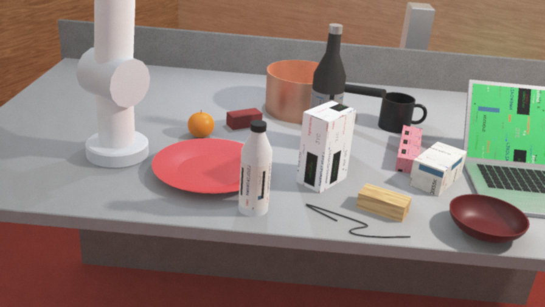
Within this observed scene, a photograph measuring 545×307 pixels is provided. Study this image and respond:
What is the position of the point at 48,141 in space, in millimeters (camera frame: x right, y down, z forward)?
(-521, -29, 1310)

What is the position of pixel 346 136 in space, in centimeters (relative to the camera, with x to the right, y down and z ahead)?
(15.6, -3.5, 118.6)

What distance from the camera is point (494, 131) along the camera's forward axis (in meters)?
1.350

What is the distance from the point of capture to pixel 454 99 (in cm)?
175.9

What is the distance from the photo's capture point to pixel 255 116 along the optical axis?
145.1 centimetres

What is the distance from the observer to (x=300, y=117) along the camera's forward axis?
149.3 centimetres

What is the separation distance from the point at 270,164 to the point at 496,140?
2.026ft

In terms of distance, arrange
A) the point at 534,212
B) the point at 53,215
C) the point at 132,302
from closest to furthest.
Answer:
1. the point at 53,215
2. the point at 534,212
3. the point at 132,302

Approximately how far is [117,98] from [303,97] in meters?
0.512

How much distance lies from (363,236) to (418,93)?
86.2 centimetres

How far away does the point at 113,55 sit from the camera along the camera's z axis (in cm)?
113.4

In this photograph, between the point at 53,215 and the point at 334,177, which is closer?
the point at 53,215

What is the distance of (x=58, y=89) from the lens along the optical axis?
1.601 metres

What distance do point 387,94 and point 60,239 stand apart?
1552 millimetres

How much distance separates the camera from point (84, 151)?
1.277 meters

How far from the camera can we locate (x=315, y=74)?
4.233 feet

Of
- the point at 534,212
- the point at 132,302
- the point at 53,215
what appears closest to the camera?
the point at 53,215

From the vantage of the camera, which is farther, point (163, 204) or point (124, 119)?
point (124, 119)

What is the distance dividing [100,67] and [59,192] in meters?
0.263

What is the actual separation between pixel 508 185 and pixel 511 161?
4.60 inches

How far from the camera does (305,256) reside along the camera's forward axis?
215.2 centimetres

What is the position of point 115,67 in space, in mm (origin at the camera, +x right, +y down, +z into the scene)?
(-313, -172, 1121)
